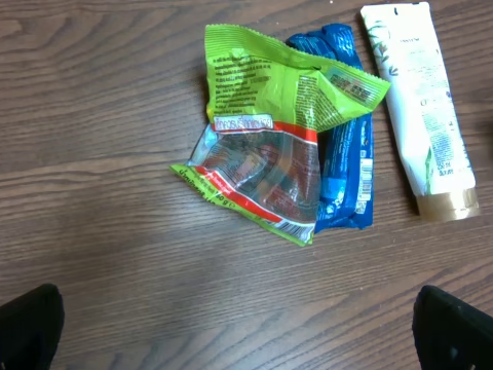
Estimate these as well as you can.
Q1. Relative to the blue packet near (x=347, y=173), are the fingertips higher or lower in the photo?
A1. In the photo, the fingertips appear lower than the blue packet near (x=347, y=173).

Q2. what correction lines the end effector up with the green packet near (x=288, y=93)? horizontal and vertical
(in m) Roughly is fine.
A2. Shift 0.04 metres right and 0.03 metres up.

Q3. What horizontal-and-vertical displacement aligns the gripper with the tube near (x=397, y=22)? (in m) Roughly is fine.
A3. 0.16 metres right and 0.07 metres up, then it's aligned.

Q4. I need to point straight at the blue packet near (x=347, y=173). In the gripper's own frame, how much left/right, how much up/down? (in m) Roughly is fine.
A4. To center the blue packet near (x=347, y=173) on the tool axis, the gripper moves 0.10 metres right and 0.04 metres down.

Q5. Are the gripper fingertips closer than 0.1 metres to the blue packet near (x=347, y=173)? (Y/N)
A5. N.

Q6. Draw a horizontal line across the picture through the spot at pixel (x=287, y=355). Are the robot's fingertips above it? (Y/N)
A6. Y.

